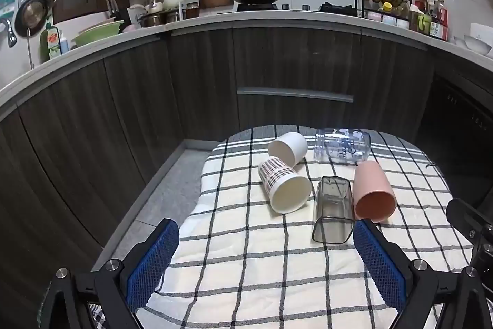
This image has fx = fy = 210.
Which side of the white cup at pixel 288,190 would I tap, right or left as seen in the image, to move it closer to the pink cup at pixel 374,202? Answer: left
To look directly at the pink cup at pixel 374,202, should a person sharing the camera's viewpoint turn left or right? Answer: right
